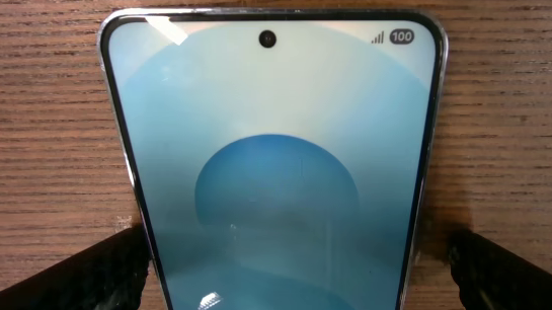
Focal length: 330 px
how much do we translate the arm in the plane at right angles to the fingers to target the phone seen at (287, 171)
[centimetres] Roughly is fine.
left 0, then up 3

